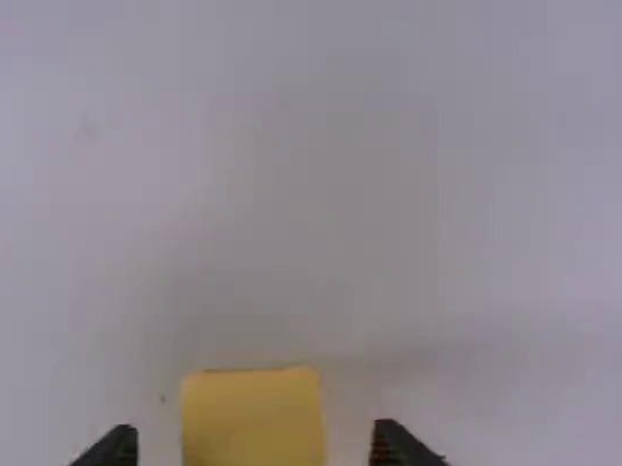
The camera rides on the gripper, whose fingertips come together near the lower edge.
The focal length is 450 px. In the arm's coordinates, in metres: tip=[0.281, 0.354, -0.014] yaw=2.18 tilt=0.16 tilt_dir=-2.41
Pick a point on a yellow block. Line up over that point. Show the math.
Yellow block: pixel (254, 429)
Where the gripper would land: (257, 447)
Error right in the picture ≈ 0.000 m
Error up in the picture ≈ 0.009 m
Picture right, in the arm's axes = (cos(yaw), sin(yaw)) = (cos(2.18), sin(2.18)) = (-0.572, 0.820)
Picture up, in the arm's axes = (-sin(yaw), cos(yaw)) = (-0.820, -0.572)
Move = error right · picture right + error up · picture up = 0.000 · (-0.572, 0.820) + 0.009 · (-0.820, -0.572) = (-0.007, -0.005) m
New position = tip + move = (0.281, 0.354) + (-0.007, -0.005) = (0.274, 0.349) m
Length of the move = √((-0.007)² + (-0.005)²) = 0.009 m
Lined up before the move (within 0.02 m)? 0.009 < 0.02, so yes
